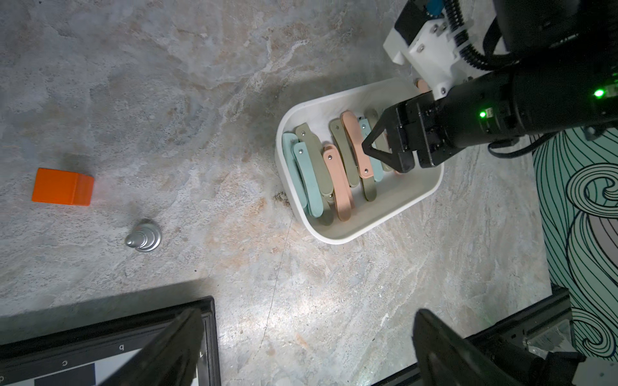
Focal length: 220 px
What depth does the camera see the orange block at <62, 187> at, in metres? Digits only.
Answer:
0.197
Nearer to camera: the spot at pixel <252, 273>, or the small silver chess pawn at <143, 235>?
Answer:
small silver chess pawn at <143, 235>
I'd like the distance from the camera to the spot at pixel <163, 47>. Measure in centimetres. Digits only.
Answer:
26.1
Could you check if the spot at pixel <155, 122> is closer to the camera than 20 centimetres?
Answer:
No
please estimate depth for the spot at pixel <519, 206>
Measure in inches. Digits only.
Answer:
19.6
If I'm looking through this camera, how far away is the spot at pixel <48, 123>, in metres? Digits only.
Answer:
0.220
